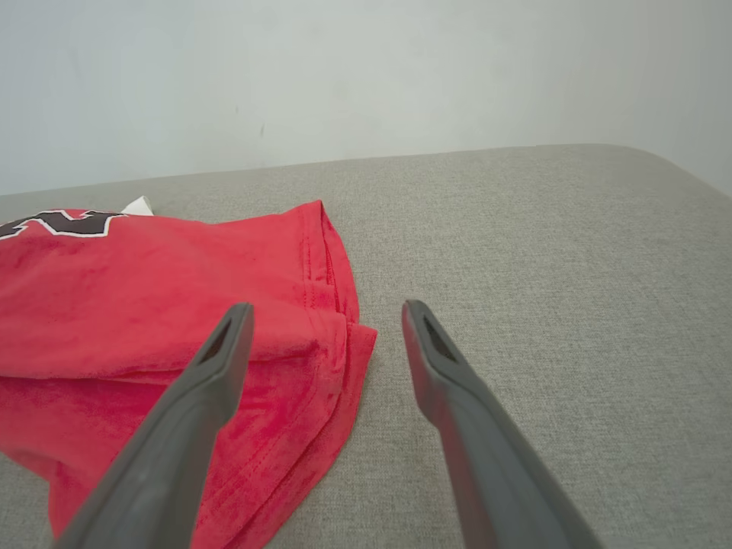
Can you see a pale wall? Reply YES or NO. YES
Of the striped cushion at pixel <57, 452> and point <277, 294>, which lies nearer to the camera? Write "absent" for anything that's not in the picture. absent
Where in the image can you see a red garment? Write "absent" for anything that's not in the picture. <142, 305>
